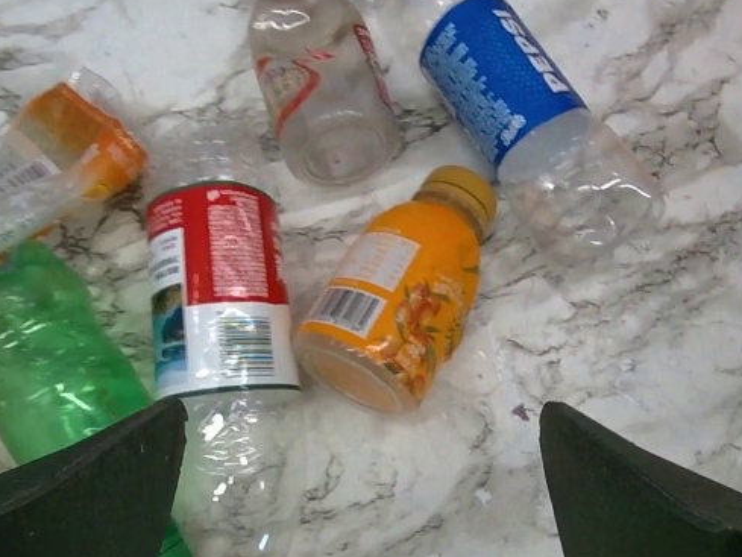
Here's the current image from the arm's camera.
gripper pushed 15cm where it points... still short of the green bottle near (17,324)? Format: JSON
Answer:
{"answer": false}
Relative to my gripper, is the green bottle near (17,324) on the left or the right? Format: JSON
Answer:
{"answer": "left"}
